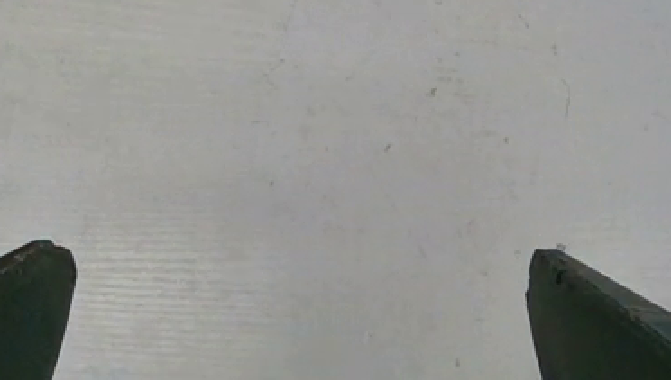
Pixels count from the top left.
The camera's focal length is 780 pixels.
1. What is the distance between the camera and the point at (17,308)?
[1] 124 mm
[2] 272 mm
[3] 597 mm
[1] 124 mm
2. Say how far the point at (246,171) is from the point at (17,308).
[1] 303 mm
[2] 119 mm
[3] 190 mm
[3] 190 mm
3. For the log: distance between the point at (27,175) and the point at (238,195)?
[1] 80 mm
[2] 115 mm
[1] 80 mm
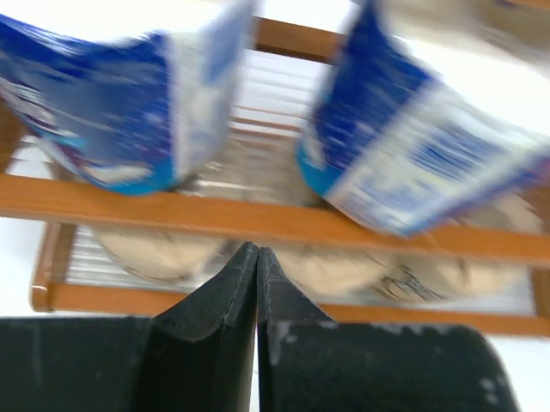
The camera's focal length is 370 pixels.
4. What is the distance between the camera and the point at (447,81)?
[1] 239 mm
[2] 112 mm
[2] 112 mm
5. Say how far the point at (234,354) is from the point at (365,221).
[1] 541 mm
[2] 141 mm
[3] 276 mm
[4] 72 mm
[2] 141 mm
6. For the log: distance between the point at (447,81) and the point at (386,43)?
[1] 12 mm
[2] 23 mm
[2] 23 mm
